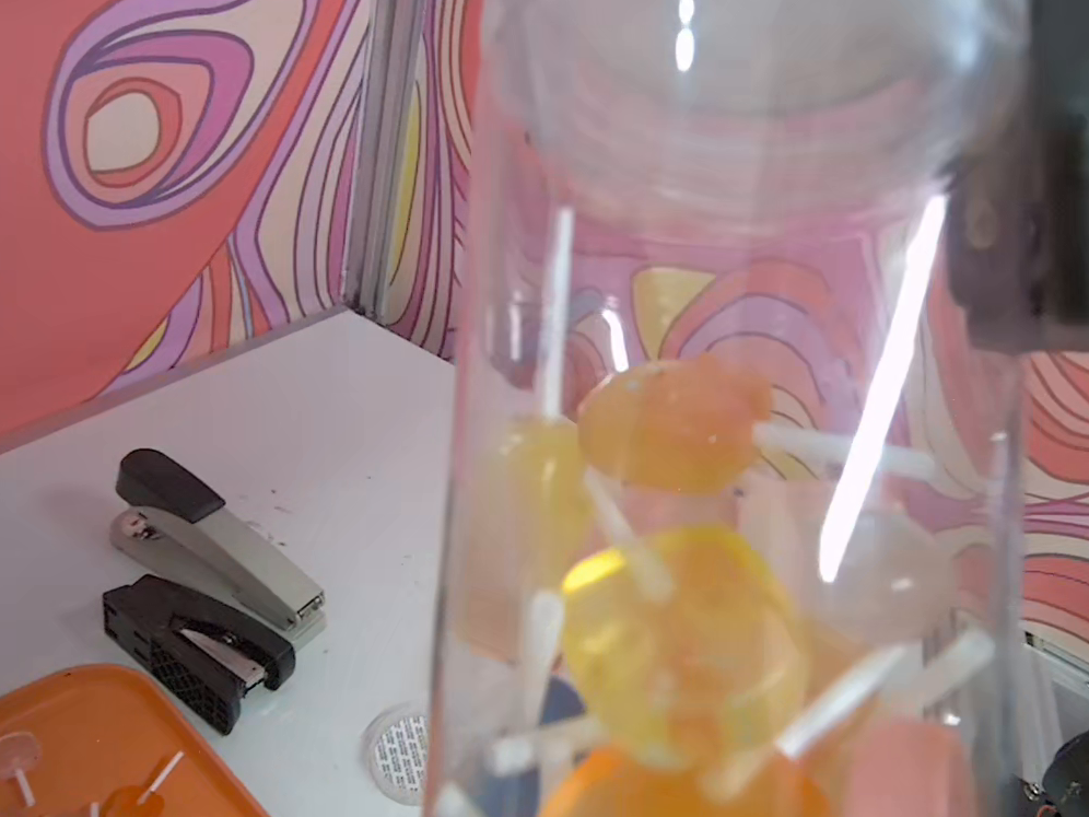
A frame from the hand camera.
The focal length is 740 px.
- farther from camera (the stapler near (205, 646) vs the pink lollipop near (15, 751)): The stapler.
- the pink lollipop near (15, 751) to the stapler near (205, 646) straight line: 90 millimetres.
- true length of the stapler near (205, 646): 94 millimetres.
